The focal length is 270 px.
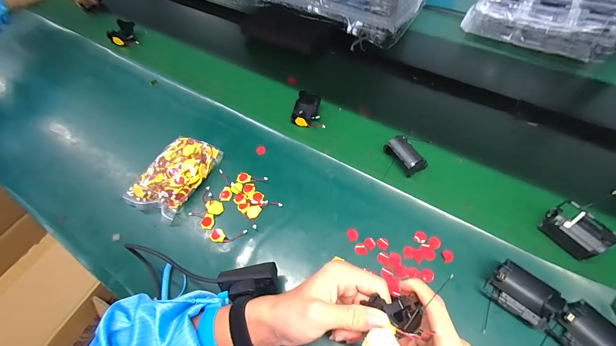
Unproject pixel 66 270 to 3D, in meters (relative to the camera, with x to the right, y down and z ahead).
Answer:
(-0.495, 0.201, 0.547)

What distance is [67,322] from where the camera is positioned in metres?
0.54

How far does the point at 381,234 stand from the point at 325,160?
0.16 metres

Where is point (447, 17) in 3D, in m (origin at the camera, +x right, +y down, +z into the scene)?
(0.393, -0.438, 0.752)

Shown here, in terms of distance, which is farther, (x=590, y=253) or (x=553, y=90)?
(x=553, y=90)

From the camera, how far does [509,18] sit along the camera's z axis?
62.7 cm

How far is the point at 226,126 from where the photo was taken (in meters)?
0.52

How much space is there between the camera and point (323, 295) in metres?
0.25

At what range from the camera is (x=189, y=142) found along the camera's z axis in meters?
0.47

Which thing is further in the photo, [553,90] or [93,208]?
[553,90]

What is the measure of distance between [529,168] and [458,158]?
0.30 metres

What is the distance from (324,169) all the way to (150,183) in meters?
0.28

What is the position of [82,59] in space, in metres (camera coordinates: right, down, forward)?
(-0.650, -0.328, 0.768)

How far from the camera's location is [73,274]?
0.55 m

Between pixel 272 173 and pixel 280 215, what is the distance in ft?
0.27

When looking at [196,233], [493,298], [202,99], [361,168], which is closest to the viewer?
[493,298]

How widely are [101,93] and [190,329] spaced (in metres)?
0.58

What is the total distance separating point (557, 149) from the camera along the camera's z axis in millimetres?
591

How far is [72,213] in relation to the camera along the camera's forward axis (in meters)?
0.42

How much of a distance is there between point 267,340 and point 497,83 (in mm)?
807

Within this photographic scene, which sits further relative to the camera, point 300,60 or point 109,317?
point 300,60

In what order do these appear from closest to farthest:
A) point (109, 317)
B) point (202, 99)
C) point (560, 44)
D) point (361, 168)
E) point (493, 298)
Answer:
point (109, 317), point (493, 298), point (361, 168), point (202, 99), point (560, 44)

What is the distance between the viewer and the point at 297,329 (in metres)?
0.24
